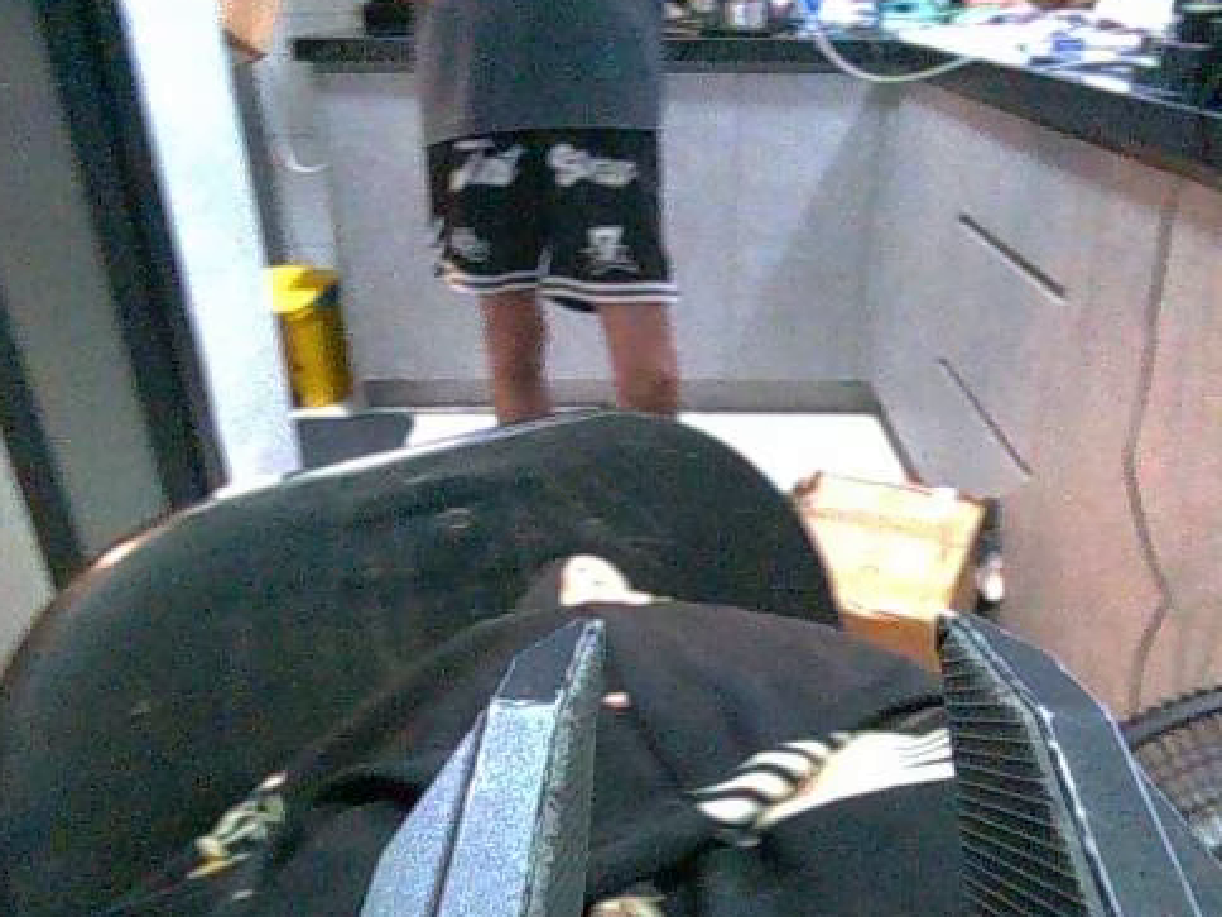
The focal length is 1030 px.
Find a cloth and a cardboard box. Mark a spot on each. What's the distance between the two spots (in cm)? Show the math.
Cloth: at (539, 210), depth ~ 115.7 cm
Cardboard box: at (892, 541), depth ~ 126.2 cm
Difference in the image plane ~ 56.4 cm
Depth difference = 126.2 - 115.7 = 10.5 cm
Distance = sqrt(difference in the image plane**2 + depth difference**2) = sqrt(56.4**2 + 10.5**2) = 57.4 cm
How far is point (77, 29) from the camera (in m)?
0.811
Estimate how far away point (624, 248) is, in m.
1.166
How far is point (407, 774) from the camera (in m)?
0.259
